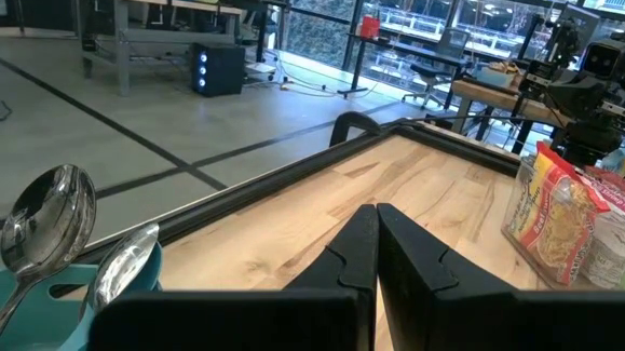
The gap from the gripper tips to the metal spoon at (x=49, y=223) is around 21 cm.
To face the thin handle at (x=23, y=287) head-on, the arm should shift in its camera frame down.
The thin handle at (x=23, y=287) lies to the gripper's left.
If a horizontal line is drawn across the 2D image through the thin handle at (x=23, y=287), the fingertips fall above it.
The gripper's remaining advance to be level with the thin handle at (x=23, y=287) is 6 cm.
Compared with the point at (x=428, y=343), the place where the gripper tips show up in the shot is higher.
